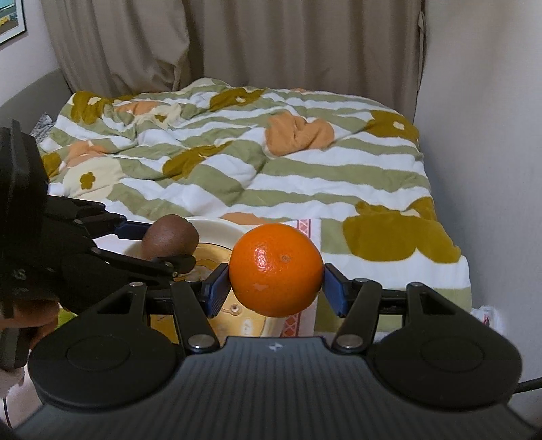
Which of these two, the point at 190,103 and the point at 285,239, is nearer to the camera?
the point at 285,239

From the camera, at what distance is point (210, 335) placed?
6.0 cm

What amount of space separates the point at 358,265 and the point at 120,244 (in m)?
0.362

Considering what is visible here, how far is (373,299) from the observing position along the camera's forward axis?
0.079 meters

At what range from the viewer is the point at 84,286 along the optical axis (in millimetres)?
113

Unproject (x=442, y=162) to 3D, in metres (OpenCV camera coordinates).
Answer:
(0.616, -0.168, 0.767)

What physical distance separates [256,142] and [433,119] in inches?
28.19

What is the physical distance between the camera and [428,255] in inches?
13.70

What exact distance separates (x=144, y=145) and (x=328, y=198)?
2.200 ft

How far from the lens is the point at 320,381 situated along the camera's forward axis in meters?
0.043

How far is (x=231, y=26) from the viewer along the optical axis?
0.989 metres

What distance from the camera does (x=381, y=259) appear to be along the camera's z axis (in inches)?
14.88

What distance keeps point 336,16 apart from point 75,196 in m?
1.273

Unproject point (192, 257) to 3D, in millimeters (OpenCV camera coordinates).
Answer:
(-76, 45, 223)

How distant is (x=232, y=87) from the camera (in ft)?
3.748

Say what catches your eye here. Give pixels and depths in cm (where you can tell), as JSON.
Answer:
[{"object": "wall", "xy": [491, 135]}, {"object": "crumpled green-striped quilt", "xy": [237, 152], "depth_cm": 67.5}, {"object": "kiwi", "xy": [169, 237], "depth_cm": 21.3}]

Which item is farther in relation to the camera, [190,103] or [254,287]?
[190,103]

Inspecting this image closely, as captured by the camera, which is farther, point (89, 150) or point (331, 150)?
point (89, 150)
